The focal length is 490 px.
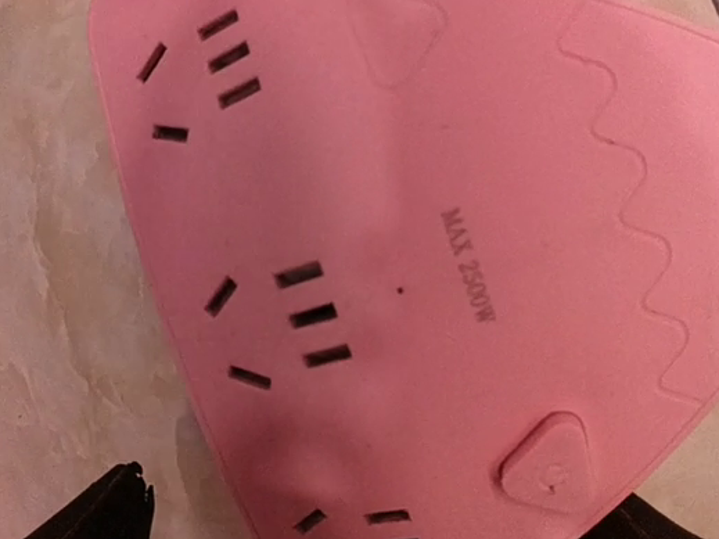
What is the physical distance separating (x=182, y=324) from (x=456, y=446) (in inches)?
1.85

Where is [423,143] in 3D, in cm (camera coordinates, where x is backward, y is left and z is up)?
(-6.2, -0.8, 1.6)

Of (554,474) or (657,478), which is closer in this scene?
(554,474)

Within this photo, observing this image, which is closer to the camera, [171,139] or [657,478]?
[171,139]

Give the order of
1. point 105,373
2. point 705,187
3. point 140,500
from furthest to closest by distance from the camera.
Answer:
point 105,373 > point 140,500 > point 705,187

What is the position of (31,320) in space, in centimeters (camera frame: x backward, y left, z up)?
(-11.5, 9.1, -1.5)

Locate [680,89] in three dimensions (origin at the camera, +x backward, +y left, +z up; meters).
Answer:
(-0.052, -0.042, 0.023)

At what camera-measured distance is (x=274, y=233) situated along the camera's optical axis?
69mm

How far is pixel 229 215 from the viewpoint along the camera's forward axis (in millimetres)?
71

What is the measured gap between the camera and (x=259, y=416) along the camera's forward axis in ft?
0.245

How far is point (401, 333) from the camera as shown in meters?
0.067

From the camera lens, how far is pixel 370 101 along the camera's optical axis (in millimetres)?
63

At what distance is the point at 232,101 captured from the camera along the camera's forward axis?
6.8 centimetres

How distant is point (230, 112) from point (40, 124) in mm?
81

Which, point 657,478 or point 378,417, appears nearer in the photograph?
point 378,417

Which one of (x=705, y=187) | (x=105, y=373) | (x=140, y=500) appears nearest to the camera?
(x=705, y=187)

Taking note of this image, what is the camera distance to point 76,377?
0.377ft

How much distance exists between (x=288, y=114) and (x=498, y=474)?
0.060 m

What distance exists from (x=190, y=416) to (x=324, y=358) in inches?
2.36

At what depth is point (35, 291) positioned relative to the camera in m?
0.114

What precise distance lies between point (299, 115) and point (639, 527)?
3.30 inches

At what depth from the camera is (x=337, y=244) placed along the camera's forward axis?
6.7 cm

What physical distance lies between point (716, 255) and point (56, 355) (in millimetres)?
147
